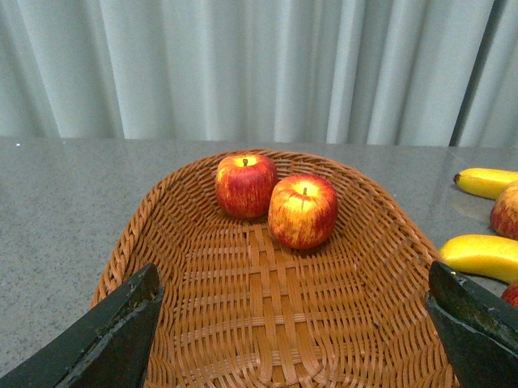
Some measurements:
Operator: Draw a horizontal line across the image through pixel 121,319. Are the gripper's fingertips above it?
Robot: Yes.
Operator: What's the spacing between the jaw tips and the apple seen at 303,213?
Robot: Something like 186 mm.
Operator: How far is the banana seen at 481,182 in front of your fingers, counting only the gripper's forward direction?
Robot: 311 mm ahead.
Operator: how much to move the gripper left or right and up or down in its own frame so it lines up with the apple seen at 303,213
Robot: In gripper coordinates, pointing the fingers straight at the apple seen at 303,213 calls for a shift of 29 mm to the right and 87 mm down.
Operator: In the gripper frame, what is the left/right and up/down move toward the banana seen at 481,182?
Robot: Move 295 mm to the right and 133 mm down.
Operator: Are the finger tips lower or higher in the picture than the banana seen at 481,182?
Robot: The finger tips are lower in the picture.
